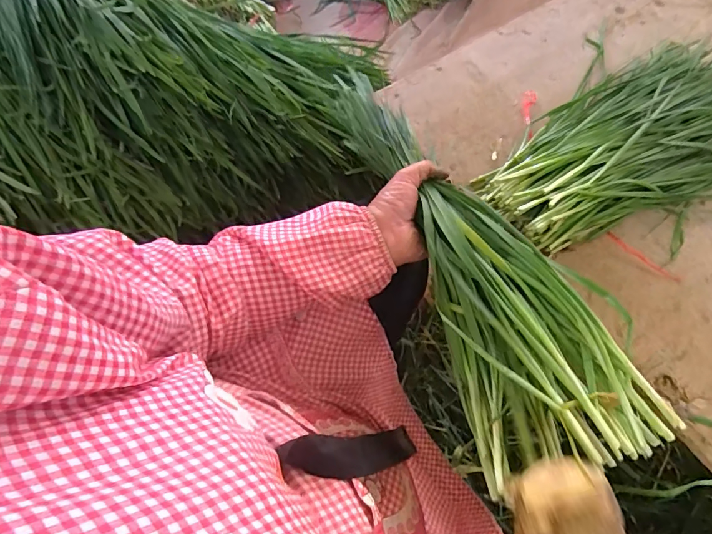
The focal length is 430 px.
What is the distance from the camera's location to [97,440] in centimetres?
18.5

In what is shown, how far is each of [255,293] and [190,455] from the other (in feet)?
0.569

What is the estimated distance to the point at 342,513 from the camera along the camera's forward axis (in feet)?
0.887

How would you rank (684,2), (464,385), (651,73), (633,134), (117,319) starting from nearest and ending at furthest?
(117,319)
(464,385)
(633,134)
(651,73)
(684,2)

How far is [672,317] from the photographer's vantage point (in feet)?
1.382

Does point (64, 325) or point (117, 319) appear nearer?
point (64, 325)

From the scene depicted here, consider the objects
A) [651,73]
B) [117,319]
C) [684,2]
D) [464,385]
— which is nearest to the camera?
[117,319]

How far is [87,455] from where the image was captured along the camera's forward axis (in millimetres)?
179

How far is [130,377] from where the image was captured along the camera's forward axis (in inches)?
8.19

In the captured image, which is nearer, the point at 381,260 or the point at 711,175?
the point at 381,260

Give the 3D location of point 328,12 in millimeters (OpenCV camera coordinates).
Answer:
(-75, -757, 1294)

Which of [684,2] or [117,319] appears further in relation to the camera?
[684,2]

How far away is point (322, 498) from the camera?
274 mm

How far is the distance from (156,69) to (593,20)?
24.36 inches

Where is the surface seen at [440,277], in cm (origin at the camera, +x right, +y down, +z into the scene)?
(7.4, 0.9, 36.4)

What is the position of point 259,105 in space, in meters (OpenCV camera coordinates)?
(-0.143, -0.248, 0.680)

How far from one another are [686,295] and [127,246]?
20.83 inches

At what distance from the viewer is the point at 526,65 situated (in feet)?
1.953

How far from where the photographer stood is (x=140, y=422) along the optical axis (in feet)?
0.664

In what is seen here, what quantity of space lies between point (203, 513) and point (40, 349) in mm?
87

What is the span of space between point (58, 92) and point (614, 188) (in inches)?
26.16

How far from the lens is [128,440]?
191 millimetres

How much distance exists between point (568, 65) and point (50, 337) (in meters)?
0.674
